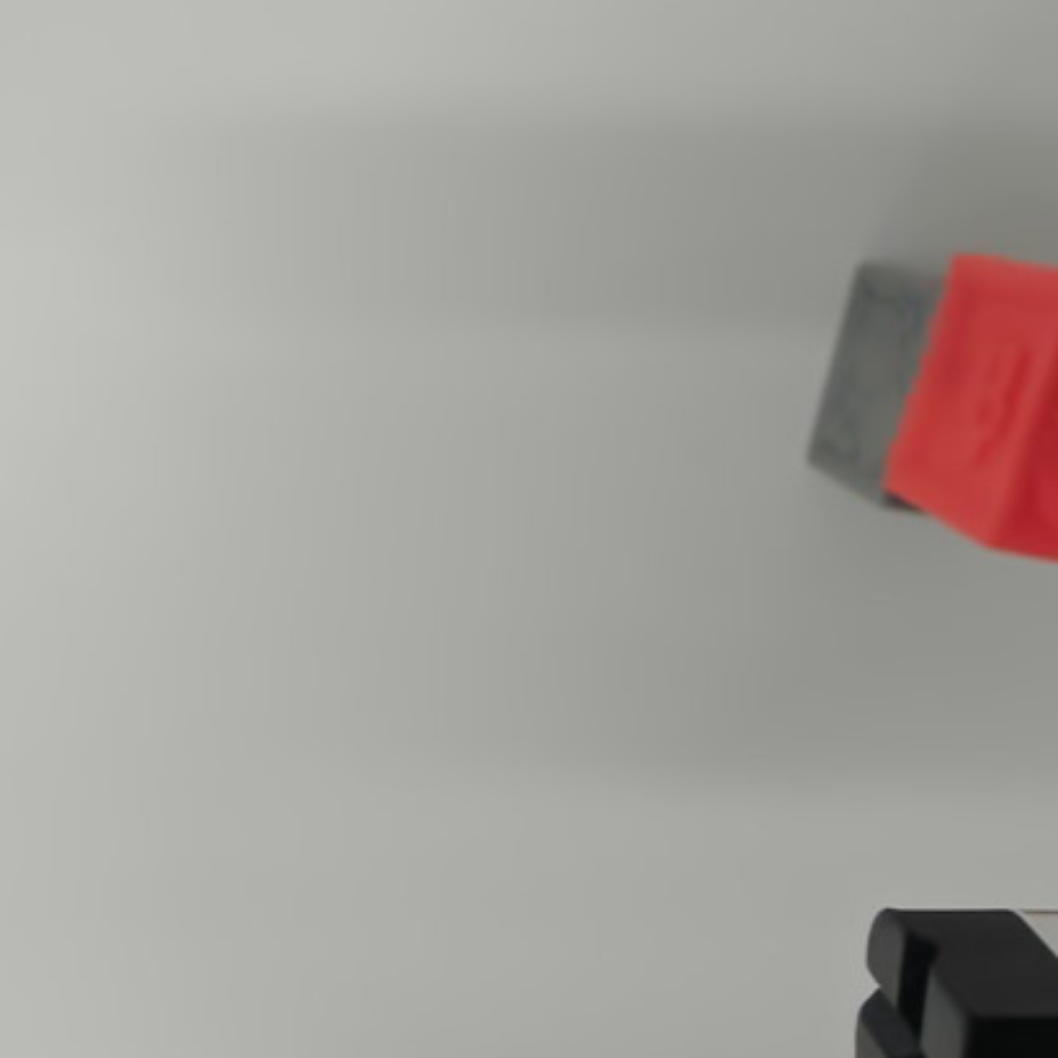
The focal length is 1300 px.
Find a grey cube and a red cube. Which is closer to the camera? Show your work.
Grey cube: at (889, 305), depth ≈ 32.5 cm
Red cube: at (1038, 433), depth ≈ 25.1 cm
Compare the depths: 25.1 < 32.5
Answer: red cube
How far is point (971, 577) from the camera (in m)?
0.37
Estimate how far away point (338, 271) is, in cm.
34.6
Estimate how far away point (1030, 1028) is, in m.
0.09
